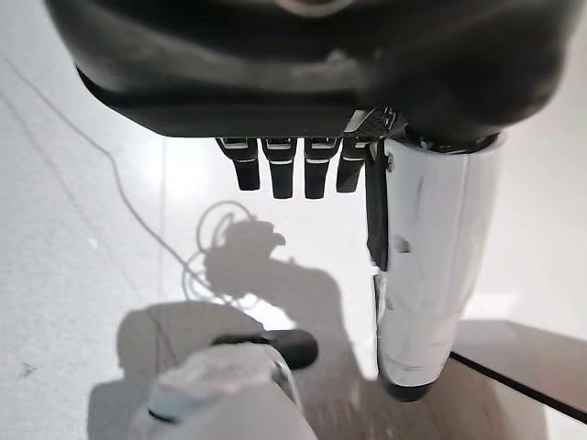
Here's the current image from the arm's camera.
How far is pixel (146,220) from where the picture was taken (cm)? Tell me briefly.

Estimated at 51.6 centimetres.

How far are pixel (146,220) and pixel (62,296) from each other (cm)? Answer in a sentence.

The distance is about 16.7 centimetres.

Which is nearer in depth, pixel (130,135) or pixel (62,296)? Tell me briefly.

Looks like pixel (62,296).

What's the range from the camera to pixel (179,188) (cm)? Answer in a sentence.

I'd estimate 53.9 centimetres.

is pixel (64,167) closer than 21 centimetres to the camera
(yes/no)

no

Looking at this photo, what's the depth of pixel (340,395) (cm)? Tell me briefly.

Close to 49.3 centimetres.

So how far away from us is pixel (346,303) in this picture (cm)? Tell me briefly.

Roughly 53.2 centimetres from the viewpoint.

